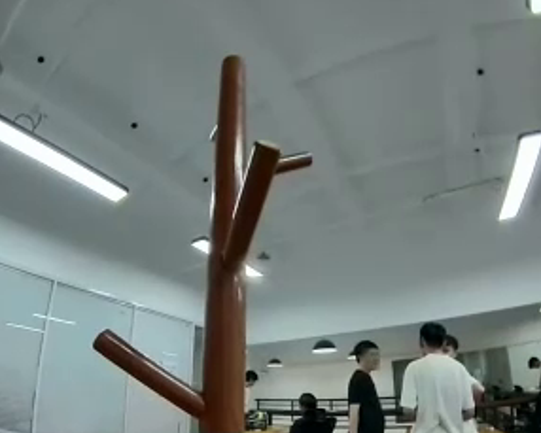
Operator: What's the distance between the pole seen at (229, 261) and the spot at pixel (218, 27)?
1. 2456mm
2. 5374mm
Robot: 1
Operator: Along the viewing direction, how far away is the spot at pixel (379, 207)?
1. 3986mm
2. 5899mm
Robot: 1
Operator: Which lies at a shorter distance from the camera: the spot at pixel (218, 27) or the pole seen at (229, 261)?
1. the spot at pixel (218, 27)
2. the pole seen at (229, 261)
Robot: 2
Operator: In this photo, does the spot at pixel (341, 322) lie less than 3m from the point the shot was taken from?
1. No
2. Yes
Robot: 1
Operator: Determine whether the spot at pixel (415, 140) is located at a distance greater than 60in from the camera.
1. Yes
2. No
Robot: 1
